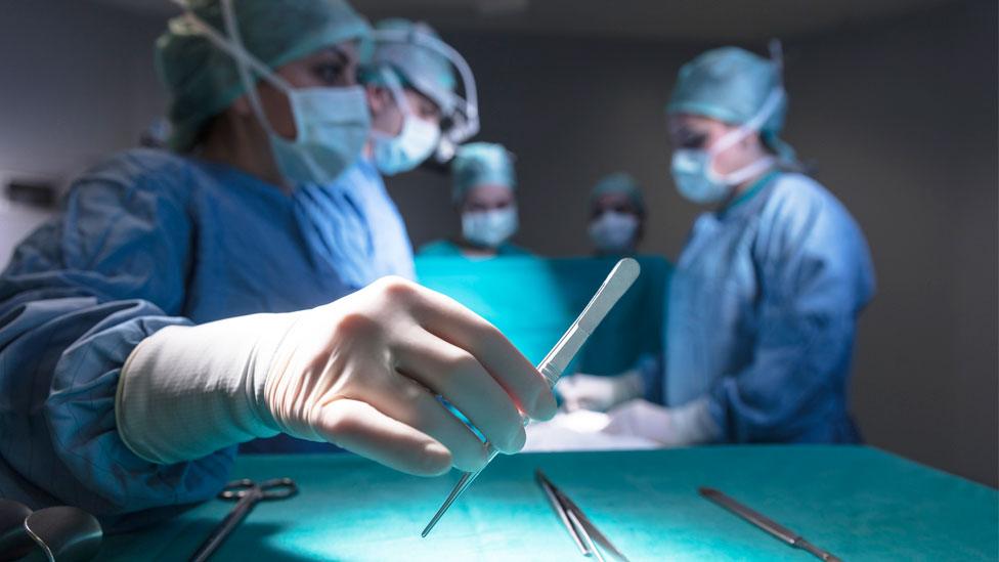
How much distance separates the camera from the teal surgical cap at pixel (732, 92)? Measure in m. 1.66 meters
Range to the blue surgical gown at pixel (770, 314)? Measure in m. 1.54 meters
